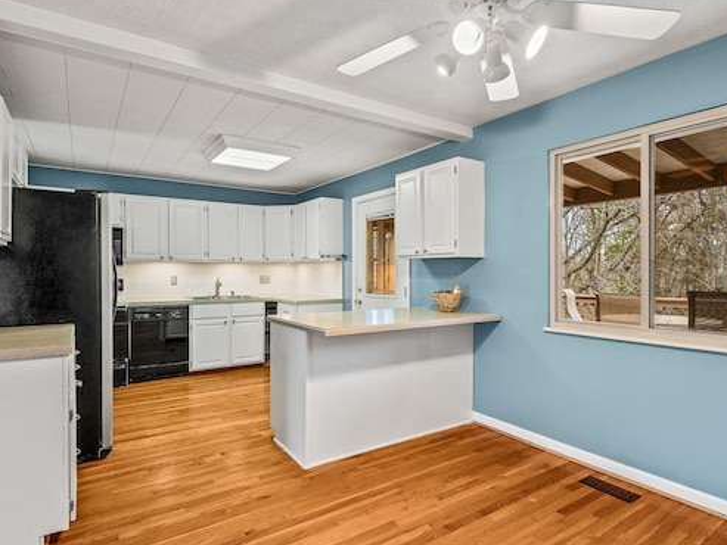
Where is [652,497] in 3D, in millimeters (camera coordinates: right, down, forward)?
(1677, 1304, 2528)

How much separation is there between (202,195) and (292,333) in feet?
12.4

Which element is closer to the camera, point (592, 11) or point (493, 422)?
point (592, 11)

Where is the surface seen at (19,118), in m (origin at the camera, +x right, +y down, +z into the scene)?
(-2.75, -1.24, 3.52)

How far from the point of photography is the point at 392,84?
2.98 metres

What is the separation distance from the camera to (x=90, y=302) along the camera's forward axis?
2.94 meters

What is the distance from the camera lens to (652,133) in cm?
269

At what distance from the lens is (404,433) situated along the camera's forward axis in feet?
11.0

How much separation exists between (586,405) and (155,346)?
448 centimetres

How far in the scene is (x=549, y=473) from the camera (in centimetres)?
282

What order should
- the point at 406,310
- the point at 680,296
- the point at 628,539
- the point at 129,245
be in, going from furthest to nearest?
the point at 129,245, the point at 406,310, the point at 680,296, the point at 628,539

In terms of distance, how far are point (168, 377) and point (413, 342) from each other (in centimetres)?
334

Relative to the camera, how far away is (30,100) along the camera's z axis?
316cm

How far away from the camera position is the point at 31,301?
2.77 m

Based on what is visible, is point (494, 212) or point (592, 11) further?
point (494, 212)

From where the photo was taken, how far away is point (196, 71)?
8.39 ft

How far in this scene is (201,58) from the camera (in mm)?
2542

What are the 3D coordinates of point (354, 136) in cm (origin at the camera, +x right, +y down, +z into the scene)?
(-8, -125, 402)

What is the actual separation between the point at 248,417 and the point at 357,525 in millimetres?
1874

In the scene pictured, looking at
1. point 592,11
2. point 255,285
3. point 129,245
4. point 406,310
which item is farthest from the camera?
point 255,285

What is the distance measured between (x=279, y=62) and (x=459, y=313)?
2.36 meters

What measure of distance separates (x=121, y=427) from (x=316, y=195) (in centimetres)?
388

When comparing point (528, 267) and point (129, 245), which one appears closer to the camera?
point (528, 267)
